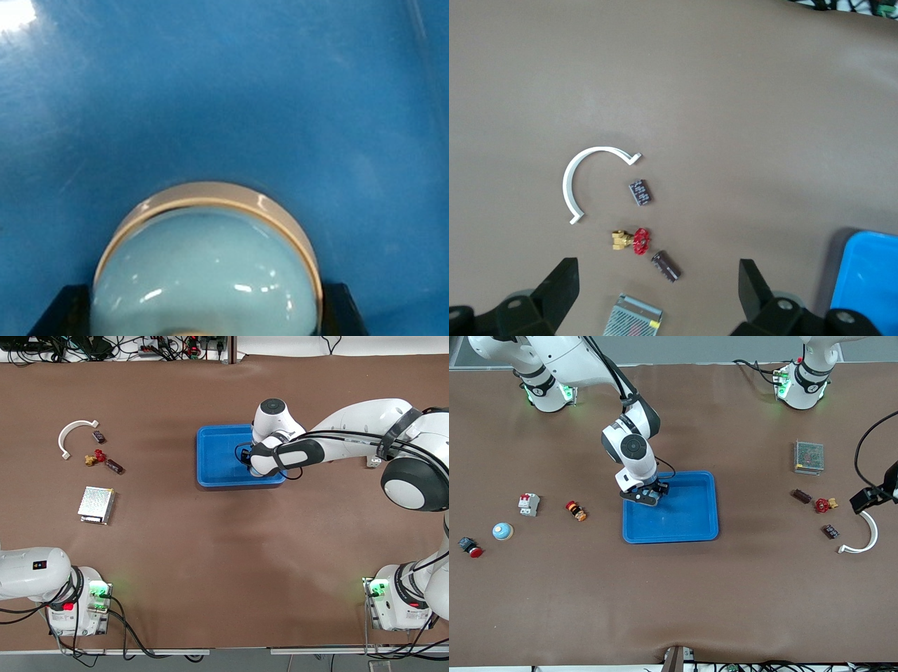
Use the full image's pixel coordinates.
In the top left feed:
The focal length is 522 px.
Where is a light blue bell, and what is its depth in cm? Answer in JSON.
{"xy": [205, 292], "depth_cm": 11.9}
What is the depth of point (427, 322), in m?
0.153
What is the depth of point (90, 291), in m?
0.155
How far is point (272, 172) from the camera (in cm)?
14.8
